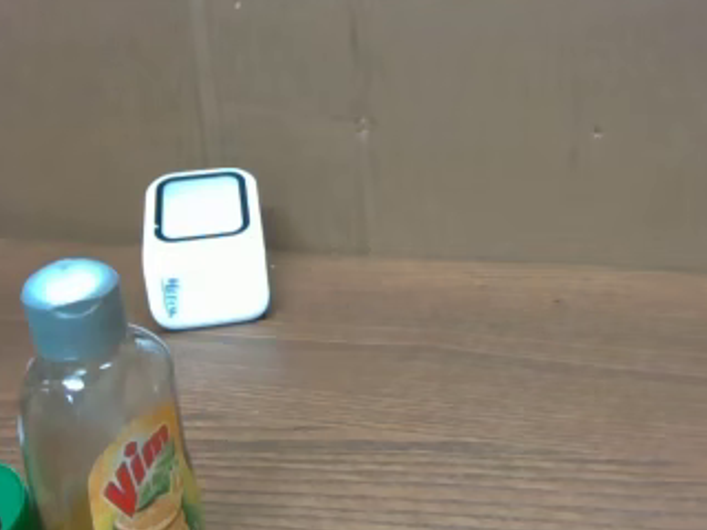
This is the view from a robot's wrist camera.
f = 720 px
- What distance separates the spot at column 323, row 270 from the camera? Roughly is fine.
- About 63 cm.
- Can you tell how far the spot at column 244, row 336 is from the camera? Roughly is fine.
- About 53 cm.
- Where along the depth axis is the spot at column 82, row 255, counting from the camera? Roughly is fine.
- About 70 cm.
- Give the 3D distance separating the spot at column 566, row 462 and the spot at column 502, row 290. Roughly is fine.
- About 21 cm.
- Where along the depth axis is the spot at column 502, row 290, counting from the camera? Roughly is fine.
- About 57 cm.
